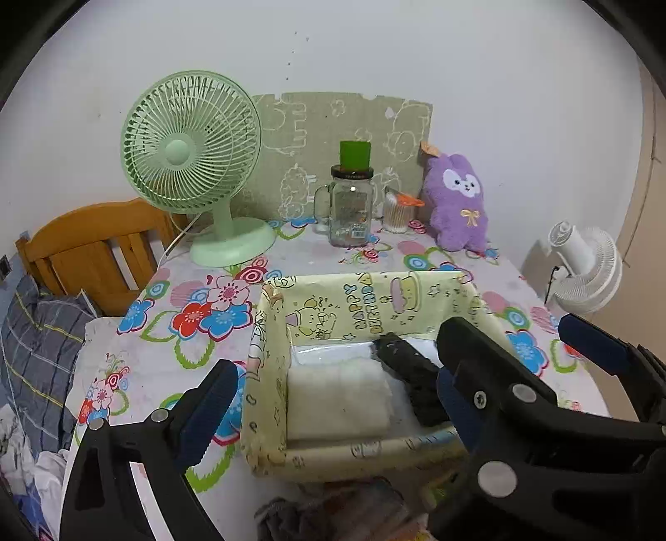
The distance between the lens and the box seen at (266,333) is 7.2 inches.
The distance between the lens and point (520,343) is 11.0 inches.
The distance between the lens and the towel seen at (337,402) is 7.7 inches.
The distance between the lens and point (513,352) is 6.2 inches.
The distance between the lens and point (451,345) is 3.3 inches.
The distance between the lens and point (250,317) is 12.4 inches.
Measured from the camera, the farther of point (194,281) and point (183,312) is point (194,281).
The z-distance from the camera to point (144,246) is 20.5 inches.
